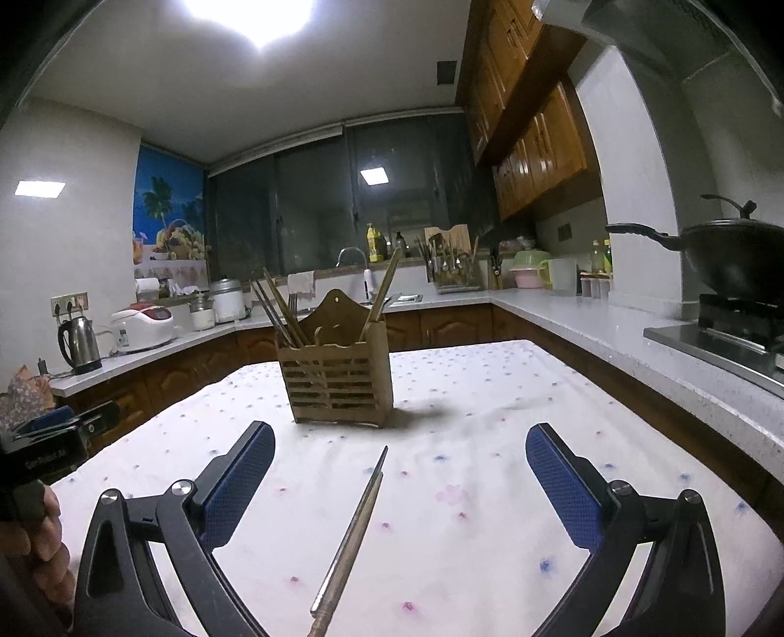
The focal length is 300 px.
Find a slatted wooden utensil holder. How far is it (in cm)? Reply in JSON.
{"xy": [336, 379], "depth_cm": 38.9}
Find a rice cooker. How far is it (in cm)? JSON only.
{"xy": [142, 326], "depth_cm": 98.1}
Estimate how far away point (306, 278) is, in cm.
201.5
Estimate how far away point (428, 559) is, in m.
0.168
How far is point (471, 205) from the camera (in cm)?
197.8
